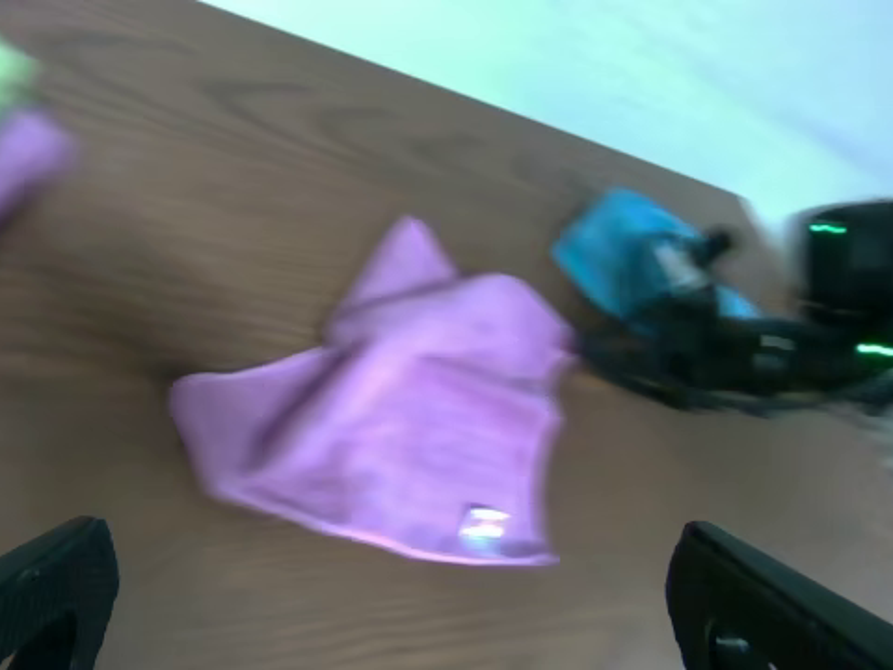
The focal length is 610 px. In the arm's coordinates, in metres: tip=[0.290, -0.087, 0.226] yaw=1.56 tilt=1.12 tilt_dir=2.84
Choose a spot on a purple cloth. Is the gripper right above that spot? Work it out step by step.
Purple cloth: at (374, 438)
Going straight down, the gripper lands at: (105, 663)
Gap right in the image ≈ 0.131 m
Gap up in the image ≈ 0.135 m
Image right, in the arm's axes = (cos(yaw), sin(yaw)) = (cos(1.56), sin(1.56)) = (0.011, 1.000)
Image up, in the arm's axes = (-sin(yaw), cos(yaw)) = (-1.000, 0.011)
Move = gap right * image right + gap up * image up = 0.131 * (0.011, 1.000) + 0.135 * (-1.000, 0.011) = (-0.134, 0.132) m
New position = tip + move = (0.290, -0.087) + (-0.134, 0.132) = (0.156, 0.045) m
Distance to move = sqrt((-0.134)^2 + 0.132^2) = 0.188 m
Lined up (within 0.02 m)? 0.188 >= 0.02, so no
